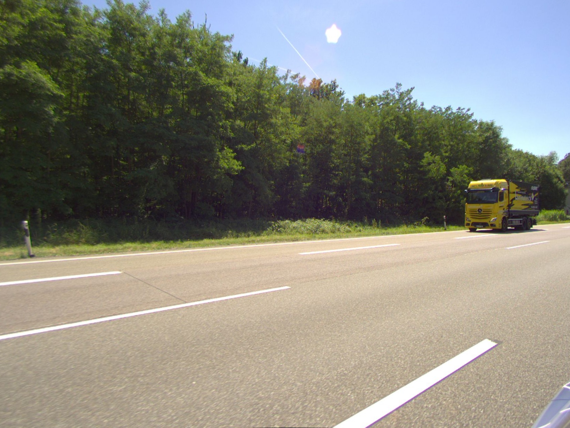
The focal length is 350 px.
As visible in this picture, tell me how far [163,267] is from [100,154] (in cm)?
1558

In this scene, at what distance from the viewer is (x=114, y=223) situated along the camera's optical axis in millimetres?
17926

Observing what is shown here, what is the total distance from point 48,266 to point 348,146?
27.7 metres

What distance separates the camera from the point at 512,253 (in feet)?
38.6

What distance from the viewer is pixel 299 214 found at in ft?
110

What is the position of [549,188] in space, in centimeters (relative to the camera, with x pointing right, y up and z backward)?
(4659, 434, -6156)

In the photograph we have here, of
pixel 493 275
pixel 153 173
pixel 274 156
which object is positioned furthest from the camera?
pixel 274 156

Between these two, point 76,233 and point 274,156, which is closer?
point 76,233

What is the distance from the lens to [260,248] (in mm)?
13721

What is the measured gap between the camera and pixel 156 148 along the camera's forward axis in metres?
19.2

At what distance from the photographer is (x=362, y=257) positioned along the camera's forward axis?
36.1ft

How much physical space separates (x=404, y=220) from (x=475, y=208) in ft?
23.4

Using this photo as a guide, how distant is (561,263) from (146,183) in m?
18.1

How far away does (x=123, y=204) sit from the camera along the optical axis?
20.9 metres

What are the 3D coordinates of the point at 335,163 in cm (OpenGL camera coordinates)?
(482, 466, -3358)

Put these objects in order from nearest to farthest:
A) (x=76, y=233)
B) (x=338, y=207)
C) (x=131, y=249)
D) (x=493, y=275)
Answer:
(x=493, y=275)
(x=131, y=249)
(x=76, y=233)
(x=338, y=207)

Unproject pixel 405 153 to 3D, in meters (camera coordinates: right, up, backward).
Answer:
(11.92, 5.78, -34.67)

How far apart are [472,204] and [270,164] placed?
16.1 meters

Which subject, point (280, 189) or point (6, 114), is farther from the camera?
point (280, 189)

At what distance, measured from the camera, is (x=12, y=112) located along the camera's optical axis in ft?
47.0

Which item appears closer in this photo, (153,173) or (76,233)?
(76,233)

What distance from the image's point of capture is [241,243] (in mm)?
15521

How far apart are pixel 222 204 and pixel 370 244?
1455 cm
